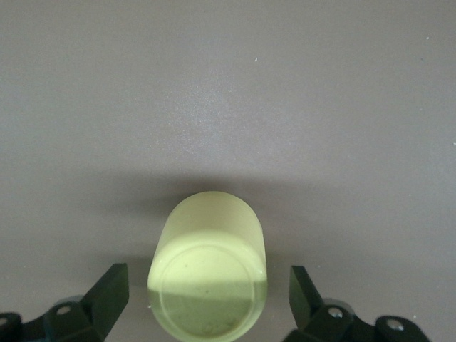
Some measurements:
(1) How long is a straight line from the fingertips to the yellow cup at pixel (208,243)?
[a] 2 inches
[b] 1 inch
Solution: a
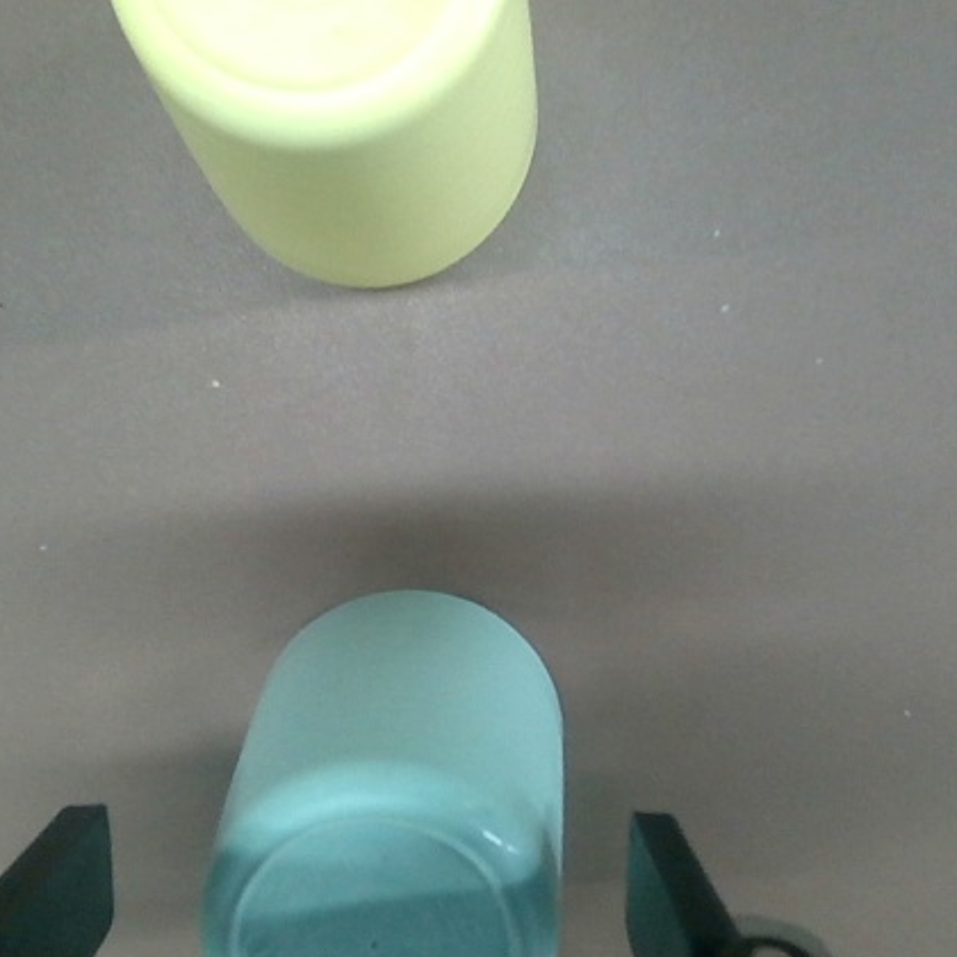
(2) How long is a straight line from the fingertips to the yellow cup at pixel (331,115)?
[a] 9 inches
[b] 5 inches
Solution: b
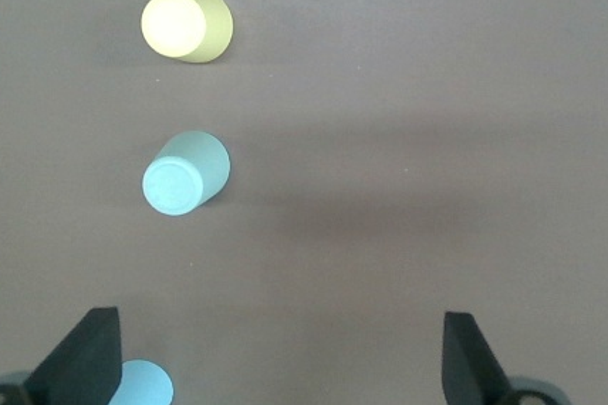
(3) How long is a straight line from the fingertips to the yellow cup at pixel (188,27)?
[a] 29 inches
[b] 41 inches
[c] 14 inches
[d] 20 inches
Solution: c
